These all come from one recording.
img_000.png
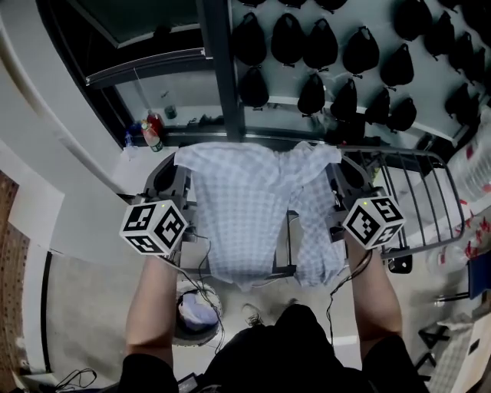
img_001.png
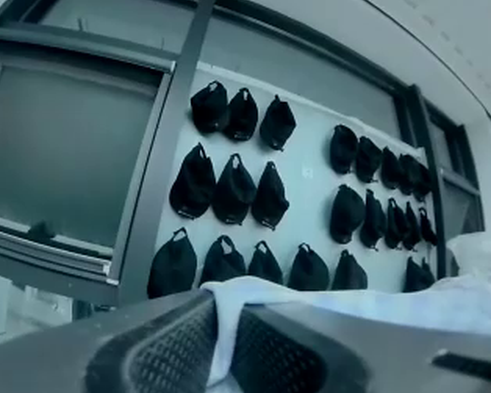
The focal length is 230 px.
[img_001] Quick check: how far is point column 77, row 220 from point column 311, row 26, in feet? 5.5
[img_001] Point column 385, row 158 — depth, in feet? 4.1
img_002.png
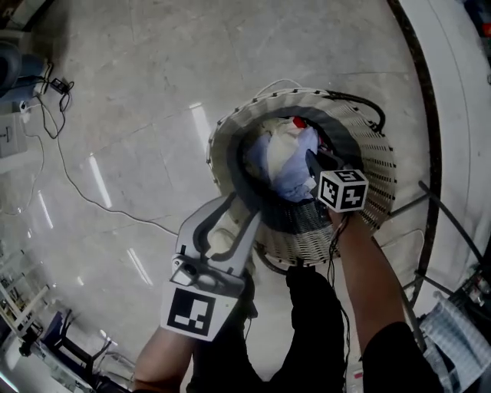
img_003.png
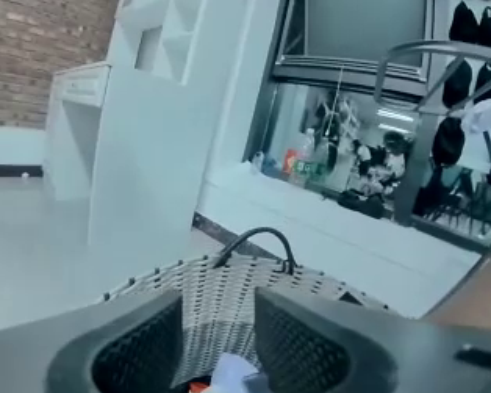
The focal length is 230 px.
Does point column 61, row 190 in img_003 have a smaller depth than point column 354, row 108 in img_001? Yes.
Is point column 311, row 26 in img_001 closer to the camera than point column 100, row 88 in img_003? No.
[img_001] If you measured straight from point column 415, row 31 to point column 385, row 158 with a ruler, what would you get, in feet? 3.2
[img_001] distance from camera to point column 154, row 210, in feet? 2.2
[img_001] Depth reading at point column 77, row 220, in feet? 2.6
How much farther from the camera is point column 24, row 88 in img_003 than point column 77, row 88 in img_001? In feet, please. 1.0
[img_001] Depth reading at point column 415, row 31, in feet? 4.0
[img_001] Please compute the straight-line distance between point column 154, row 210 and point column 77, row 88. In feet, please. 2.1
